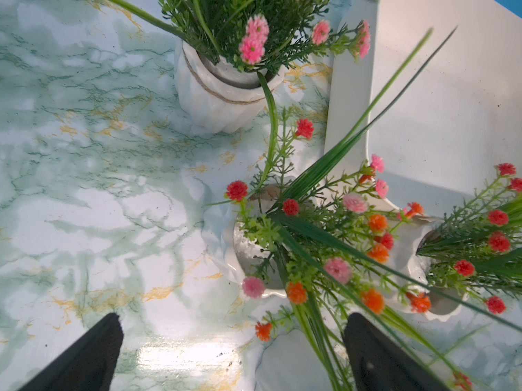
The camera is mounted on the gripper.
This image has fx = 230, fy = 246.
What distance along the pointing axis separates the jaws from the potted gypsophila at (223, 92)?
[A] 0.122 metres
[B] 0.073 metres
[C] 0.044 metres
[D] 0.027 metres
A

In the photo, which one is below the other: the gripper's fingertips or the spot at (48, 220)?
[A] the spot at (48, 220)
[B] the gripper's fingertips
B

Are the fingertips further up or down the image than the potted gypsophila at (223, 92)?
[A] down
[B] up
A

